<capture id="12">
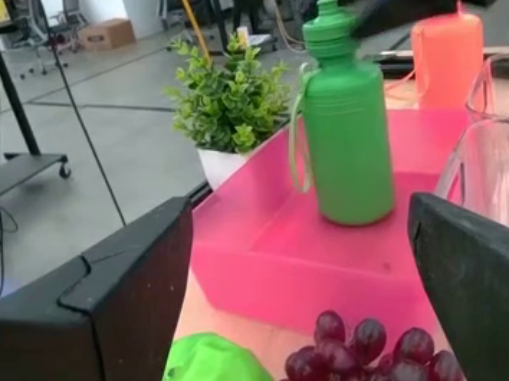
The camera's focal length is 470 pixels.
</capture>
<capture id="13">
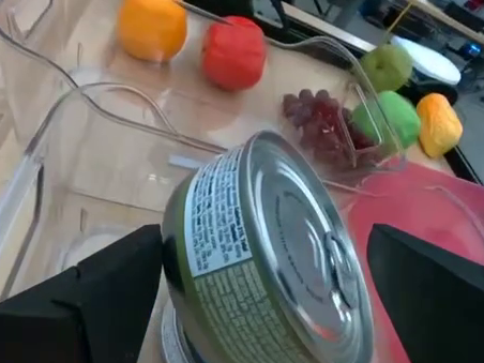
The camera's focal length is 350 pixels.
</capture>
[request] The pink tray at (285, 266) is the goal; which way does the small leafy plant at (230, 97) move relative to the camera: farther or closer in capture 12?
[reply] closer
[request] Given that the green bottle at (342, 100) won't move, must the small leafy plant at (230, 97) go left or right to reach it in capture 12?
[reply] right
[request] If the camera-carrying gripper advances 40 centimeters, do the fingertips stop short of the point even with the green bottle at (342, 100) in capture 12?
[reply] no
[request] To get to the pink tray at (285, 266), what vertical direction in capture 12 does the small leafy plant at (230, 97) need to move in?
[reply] down
